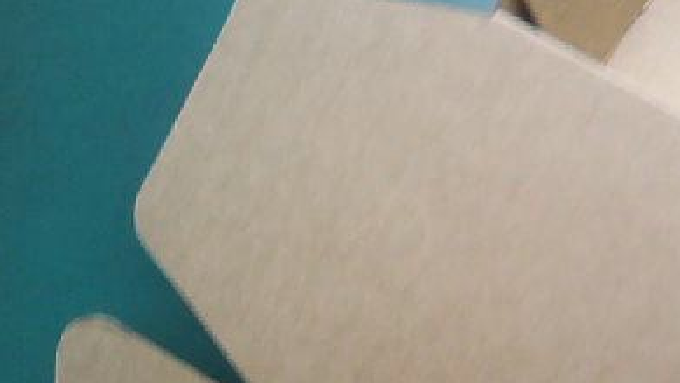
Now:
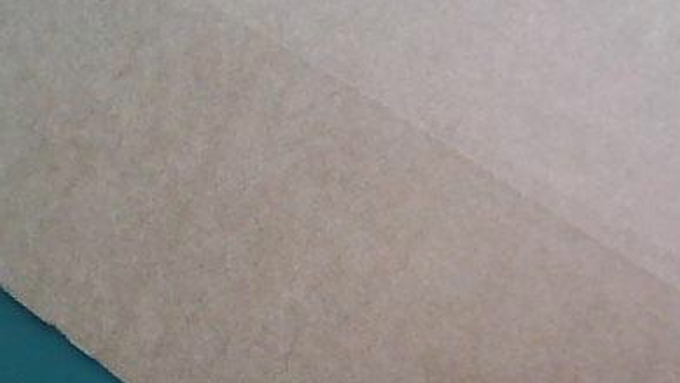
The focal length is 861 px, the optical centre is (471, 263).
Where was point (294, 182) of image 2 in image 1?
out of view
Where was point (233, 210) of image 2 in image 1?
out of view
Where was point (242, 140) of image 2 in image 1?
out of view
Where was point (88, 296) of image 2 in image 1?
out of view
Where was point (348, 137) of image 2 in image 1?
out of view
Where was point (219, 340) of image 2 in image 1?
out of view
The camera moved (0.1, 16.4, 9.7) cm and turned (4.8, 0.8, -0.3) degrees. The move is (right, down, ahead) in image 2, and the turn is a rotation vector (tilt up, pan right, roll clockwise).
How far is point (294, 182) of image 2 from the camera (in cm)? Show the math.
Same point in image 1: out of view, so can't triangulate
Estimated depth ≈ 24.2 cm
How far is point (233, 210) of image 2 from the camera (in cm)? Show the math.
Same point in image 1: out of view, so can't triangulate
Estimated depth ≈ 24.0 cm
